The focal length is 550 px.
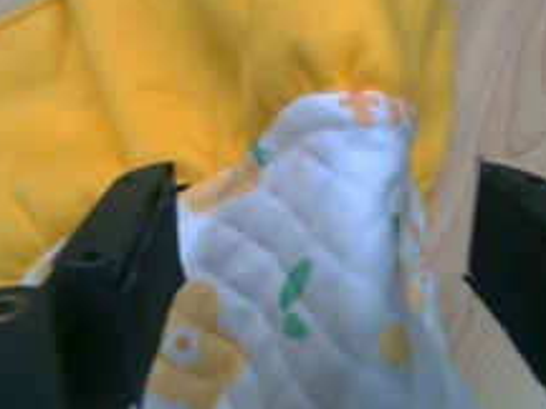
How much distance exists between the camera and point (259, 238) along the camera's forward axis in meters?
0.090

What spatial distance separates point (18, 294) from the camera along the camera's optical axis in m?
0.066

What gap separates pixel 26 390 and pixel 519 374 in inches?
5.81

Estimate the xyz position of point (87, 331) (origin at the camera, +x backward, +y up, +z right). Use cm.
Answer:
(-6.8, -1.6, -2.3)

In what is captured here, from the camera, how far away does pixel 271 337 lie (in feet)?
0.284

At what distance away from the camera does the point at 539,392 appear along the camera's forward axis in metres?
0.160

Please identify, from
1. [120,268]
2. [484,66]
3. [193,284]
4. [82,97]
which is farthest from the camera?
[484,66]

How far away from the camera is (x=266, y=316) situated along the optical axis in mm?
88

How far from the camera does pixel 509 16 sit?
194 mm

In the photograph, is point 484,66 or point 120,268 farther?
point 484,66

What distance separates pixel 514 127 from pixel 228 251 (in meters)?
0.129

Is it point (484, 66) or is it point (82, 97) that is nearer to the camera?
point (82, 97)

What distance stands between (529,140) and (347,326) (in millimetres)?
134

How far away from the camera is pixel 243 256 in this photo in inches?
3.65

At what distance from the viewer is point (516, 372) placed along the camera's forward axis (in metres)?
0.161

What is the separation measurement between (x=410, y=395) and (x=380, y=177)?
30mm

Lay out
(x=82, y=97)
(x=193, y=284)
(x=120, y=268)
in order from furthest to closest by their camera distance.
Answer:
1. (x=82, y=97)
2. (x=193, y=284)
3. (x=120, y=268)

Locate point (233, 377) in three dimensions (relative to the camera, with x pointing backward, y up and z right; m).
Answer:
(-0.099, -0.030, -0.007)

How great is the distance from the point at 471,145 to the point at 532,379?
0.240ft

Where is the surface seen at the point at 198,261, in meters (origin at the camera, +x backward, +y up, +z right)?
(-0.100, -0.010, -0.014)

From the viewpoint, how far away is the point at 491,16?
194mm
